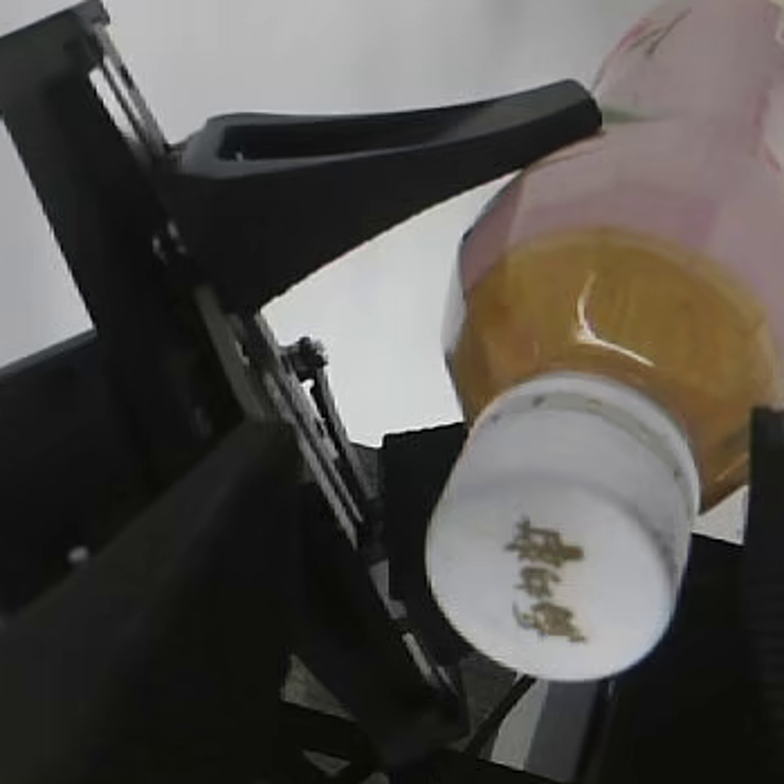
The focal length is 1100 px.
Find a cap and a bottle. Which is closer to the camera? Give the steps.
Cap: pixel (558, 540), depth: about 12.9 cm
Bottle: pixel (643, 288), depth: about 16.1 cm
Depths: 12.9 < 16.1
Closer to the camera: cap
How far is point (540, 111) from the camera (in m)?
0.206
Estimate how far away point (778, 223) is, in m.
0.184
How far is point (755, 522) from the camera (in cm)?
11.4
